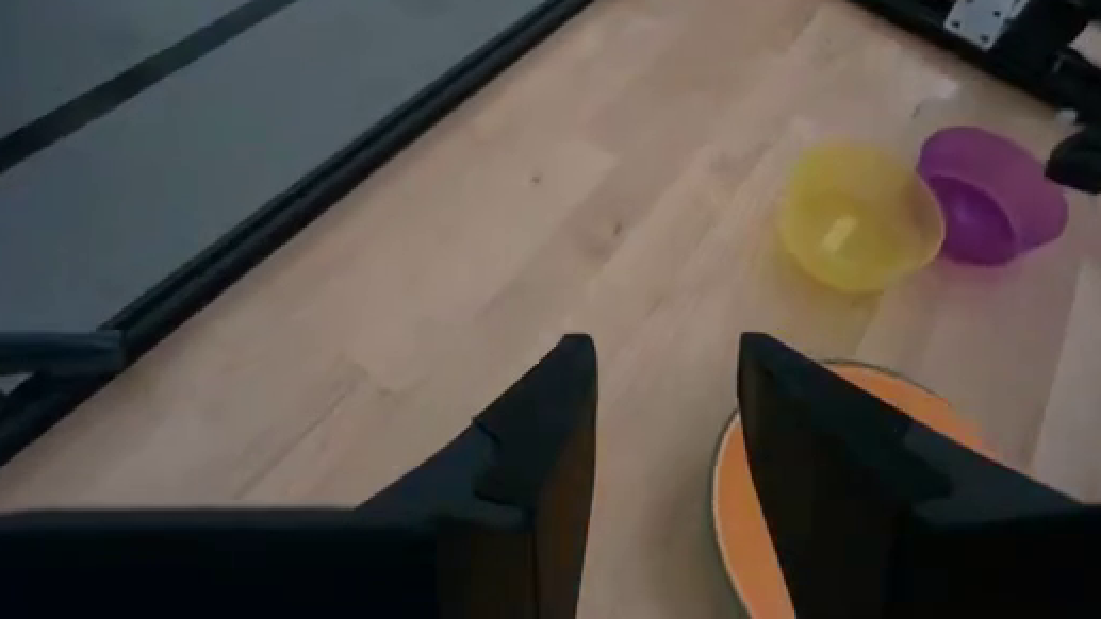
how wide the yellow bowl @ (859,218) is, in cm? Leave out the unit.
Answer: 12
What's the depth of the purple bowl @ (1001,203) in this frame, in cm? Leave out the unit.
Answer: 55
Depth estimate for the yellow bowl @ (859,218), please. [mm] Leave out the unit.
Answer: 538
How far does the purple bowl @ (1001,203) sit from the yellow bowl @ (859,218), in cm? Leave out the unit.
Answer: 12
